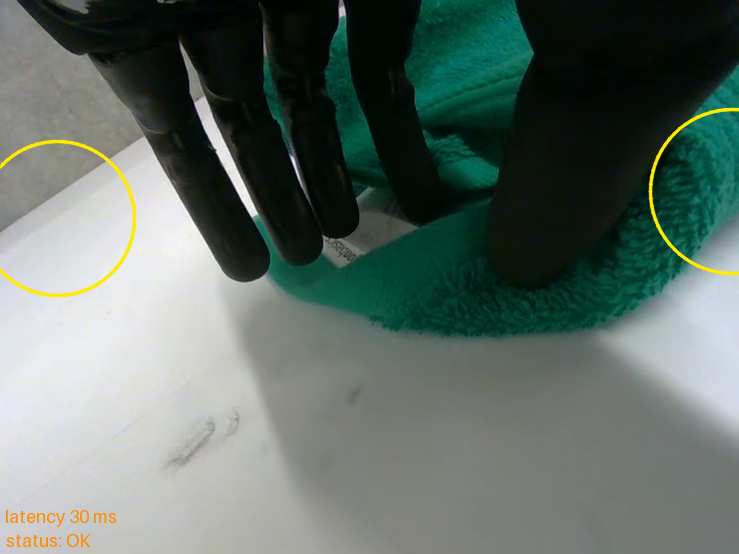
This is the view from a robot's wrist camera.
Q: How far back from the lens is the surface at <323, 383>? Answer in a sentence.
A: I'd say 0.129 meters.
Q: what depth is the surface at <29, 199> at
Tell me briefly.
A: Estimated at 0.573 meters.
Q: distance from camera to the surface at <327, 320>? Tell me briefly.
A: About 0.148 meters from the camera.
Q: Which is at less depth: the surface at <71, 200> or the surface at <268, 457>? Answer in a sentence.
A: The surface at <268, 457> is closer.
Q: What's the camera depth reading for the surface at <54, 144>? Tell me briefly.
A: Roughly 0.560 meters.
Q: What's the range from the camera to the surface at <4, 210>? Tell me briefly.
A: Looks like 0.568 meters.
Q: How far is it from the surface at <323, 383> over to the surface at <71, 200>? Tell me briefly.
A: Approximately 0.509 meters.
